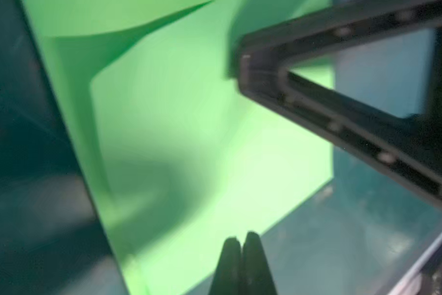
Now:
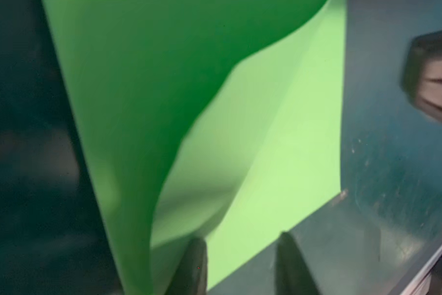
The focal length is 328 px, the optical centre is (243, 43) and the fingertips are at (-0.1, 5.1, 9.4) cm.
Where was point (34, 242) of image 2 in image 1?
[18, 230]
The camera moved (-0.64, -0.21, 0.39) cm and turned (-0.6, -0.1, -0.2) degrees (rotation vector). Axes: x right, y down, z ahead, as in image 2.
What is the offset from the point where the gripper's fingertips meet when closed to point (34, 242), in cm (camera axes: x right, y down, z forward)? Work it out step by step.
Same point in image 1: (18, 230)
Lens distortion: small
Without the rotation = (18, 230) rotated by (0.6, 0.1, 0.2) degrees = (20, 224)
Disparity in y = 224 - 242 = -18 px
Pixels from centre = 224 - 43 = 181 px
Depth = (focal length * move down - pixels from centre * move ahead) / disparity = (328 * (-0.21) - 181 * 0.39) / (-18) = (-68.88 - 70.59) / (-18) = -139.47 / (-18) = 7.7 cm
Right of the camera ~ -4.9 cm
Down from the camera ~ 4.4 cm
Offset = (right, down, depth) - fingertips = (-4.9, 4.4, 7.7) - (-0.1, 5.1, 9.4) = (-4.8, -0.7, -1.7) cm
Between the fingers? maybe
